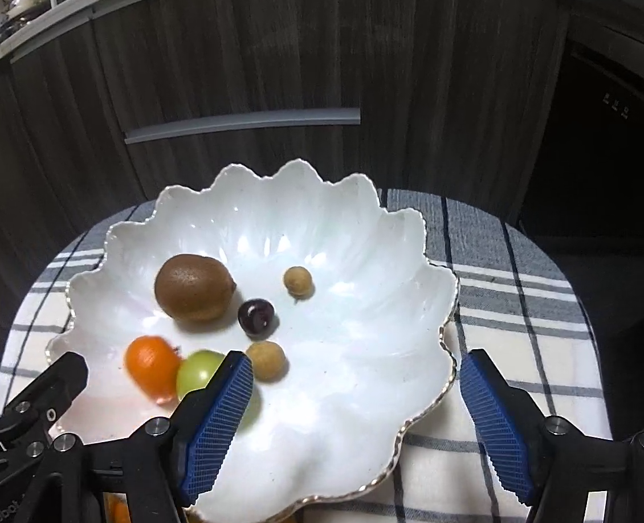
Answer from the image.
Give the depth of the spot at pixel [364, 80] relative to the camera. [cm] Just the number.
62.9
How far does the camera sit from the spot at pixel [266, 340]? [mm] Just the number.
233
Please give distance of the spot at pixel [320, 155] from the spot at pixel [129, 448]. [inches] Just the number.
29.6
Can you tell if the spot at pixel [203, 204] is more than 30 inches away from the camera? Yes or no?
no
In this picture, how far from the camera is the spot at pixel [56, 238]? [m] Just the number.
0.918
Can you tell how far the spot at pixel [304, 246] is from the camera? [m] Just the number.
0.306
